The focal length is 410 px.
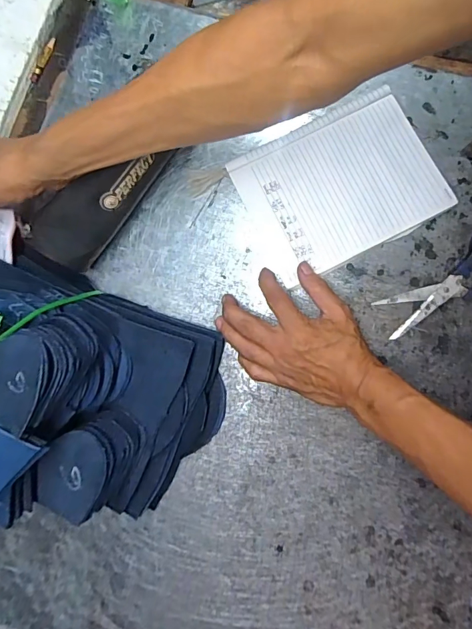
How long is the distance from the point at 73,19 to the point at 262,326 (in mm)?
420

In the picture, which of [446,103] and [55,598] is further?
[55,598]

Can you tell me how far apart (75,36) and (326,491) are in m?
0.565

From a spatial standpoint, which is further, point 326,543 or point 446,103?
point 326,543

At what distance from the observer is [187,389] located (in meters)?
0.411

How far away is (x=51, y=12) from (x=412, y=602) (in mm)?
710

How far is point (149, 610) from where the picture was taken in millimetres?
476

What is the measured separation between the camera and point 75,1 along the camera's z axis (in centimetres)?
43.0

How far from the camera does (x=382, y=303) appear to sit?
41.4cm

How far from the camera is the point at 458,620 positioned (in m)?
0.432

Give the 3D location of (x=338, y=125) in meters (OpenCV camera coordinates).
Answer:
(0.110, -0.204, 0.389)

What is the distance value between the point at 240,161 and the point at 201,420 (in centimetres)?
25.9

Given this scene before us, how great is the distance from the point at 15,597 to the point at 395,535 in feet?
1.189

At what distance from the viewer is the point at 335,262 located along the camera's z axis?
41.3 cm

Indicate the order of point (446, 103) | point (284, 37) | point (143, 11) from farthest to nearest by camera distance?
1. point (143, 11)
2. point (446, 103)
3. point (284, 37)

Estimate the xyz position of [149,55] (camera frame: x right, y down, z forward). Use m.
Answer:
(-0.102, -0.304, 0.427)

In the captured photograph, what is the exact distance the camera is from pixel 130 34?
1.399 feet

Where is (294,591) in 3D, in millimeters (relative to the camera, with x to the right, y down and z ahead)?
(61, 241, 454)

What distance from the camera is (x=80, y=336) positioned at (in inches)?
13.30

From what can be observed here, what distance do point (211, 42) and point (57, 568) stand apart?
497 mm

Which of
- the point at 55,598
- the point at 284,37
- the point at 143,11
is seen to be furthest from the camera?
the point at 55,598

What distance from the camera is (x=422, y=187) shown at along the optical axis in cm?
38.3

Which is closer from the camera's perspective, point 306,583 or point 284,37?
point 284,37
